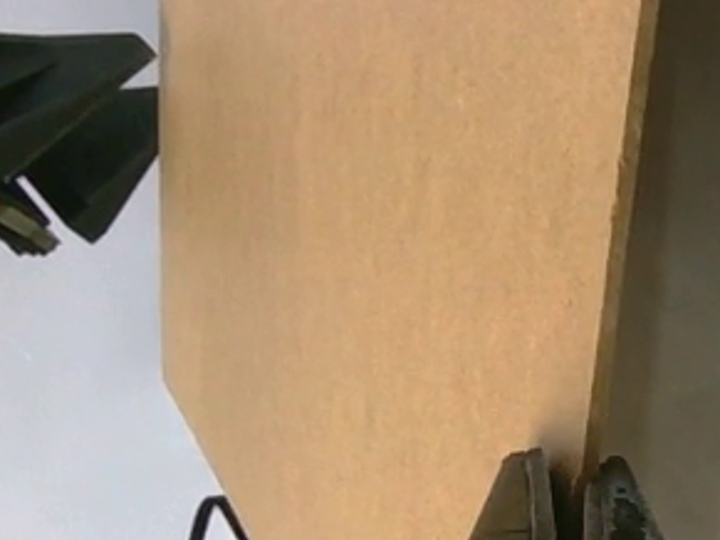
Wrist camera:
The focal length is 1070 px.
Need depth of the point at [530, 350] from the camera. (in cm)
About 15.4 cm.
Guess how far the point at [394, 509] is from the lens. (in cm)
About 20.6 cm.
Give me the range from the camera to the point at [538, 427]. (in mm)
About 149 mm.
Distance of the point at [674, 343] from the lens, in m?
About 0.165 m.
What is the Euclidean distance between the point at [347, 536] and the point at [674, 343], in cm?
About 9.7 cm.
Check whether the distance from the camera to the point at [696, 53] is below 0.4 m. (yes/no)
Yes.
